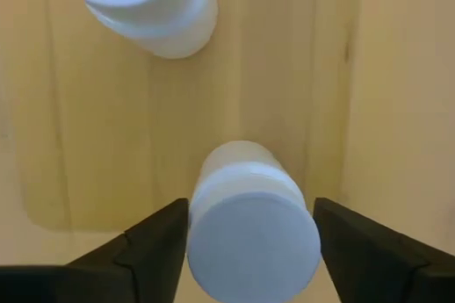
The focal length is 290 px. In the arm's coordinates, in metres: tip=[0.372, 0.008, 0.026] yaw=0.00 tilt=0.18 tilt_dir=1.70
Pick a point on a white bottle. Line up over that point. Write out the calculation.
White bottle: pixel (250, 223)
Going straight down, the gripper lands at: (253, 209)
Gap right in the picture: about -0.004 m
Gap up in the picture: about 0.008 m (as if seen from straight overhead; perspective puts the point's pixel below the landing spot)
Picture right, in the arm's axes = (cos(yaw), sin(yaw)) = (cos(0.00), sin(0.00)) = (1.000, 0.000)
Picture up, in the arm's axes = (-sin(yaw), cos(yaw)) = (0.000, 1.000)
Move = gap right * picture right + gap up * picture up = -0.004 * (1.000, 0.000) + 0.008 * (0.000, 1.000) = (-0.004, 0.008) m
New position = tip + move = (0.372, 0.008) + (-0.004, 0.008) = (0.368, 0.016) m
Distance to move = sqrt((-0.004)^2 + 0.008^2) = 0.009 m
Lined up to begin with (within 0.02 m)? 0.009 < 0.02, so yes
